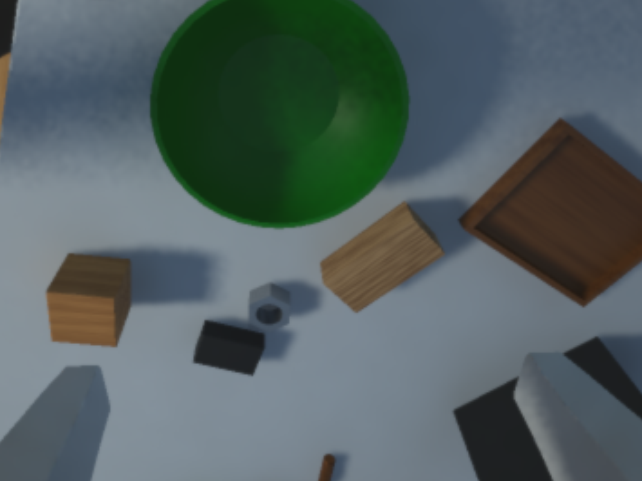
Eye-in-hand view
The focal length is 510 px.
camera depth of pixel (37, 245) (cm):
29.5
the nut near (268, 315)/the bowl near (279, 103) farther from lens:
nut
the block near (380, 257) depth from viewpoint (cm):
29.5
far object pixel (424, 89) vs pixel (6, 282):
pixel (6, 282)
